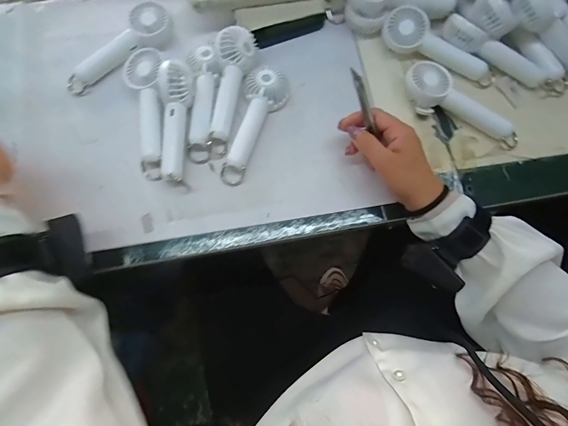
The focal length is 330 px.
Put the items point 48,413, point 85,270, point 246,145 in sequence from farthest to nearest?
point 246,145 → point 85,270 → point 48,413

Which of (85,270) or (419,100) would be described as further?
(419,100)

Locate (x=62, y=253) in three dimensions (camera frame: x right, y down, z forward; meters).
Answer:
(-0.225, 0.041, 0.335)

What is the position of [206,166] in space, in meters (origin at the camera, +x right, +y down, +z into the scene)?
(-0.098, -0.058, 0.417)

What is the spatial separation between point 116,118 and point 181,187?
13.1 cm

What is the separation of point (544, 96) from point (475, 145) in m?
0.131

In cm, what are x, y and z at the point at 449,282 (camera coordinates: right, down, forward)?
(18.8, 7.9, 37.5)

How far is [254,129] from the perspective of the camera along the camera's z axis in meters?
0.419

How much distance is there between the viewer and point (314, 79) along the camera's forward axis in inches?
17.72

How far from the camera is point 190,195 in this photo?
40.9 centimetres

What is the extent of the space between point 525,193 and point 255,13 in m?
0.437

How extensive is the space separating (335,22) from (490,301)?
1.380 ft

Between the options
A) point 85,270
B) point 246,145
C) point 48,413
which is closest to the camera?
point 48,413

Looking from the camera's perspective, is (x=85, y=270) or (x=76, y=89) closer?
(x=85, y=270)

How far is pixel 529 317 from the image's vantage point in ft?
1.127

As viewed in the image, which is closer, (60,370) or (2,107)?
(60,370)

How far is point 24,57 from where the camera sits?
454mm

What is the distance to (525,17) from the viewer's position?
42.5cm

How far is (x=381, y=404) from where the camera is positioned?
0.242 meters

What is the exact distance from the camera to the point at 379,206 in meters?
0.408

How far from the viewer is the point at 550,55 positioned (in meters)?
0.446

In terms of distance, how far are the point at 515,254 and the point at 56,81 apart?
1.935 ft

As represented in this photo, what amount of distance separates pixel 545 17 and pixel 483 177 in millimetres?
211
